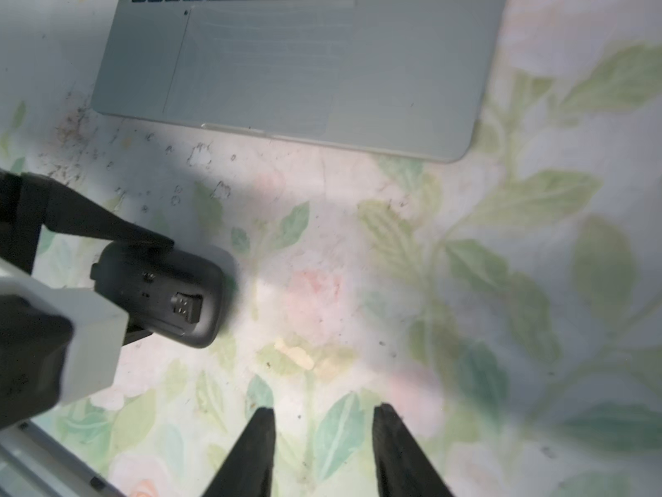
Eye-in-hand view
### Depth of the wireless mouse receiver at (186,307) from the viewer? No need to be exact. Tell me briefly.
Approximately 17cm.

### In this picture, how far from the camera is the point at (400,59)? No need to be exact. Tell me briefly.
Roughly 18cm.

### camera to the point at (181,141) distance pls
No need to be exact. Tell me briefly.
Close to 22cm.

